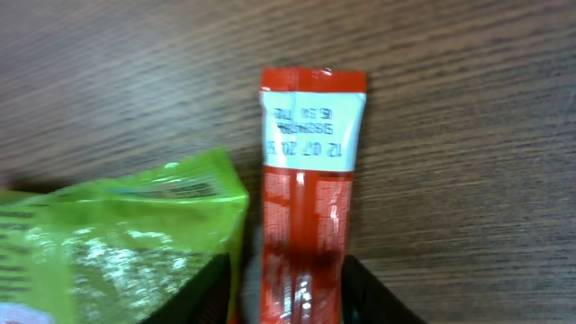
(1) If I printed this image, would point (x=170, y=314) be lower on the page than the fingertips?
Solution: yes
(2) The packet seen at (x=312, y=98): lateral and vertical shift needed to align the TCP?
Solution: right 0.9 cm, then up 5.1 cm
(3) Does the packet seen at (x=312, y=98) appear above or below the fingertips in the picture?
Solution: above
